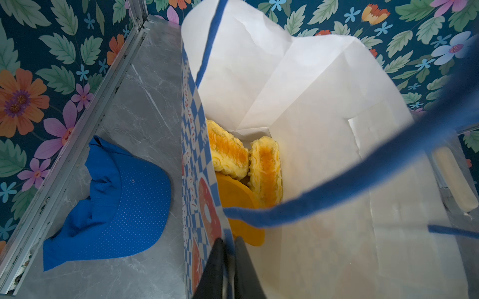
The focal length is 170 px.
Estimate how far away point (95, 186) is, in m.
0.282
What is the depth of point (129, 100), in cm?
39.4
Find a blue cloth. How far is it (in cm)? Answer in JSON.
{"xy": [113, 225], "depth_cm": 27.9}
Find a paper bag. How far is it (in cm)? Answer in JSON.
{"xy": [310, 91], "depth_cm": 21.4}
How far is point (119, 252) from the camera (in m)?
0.287
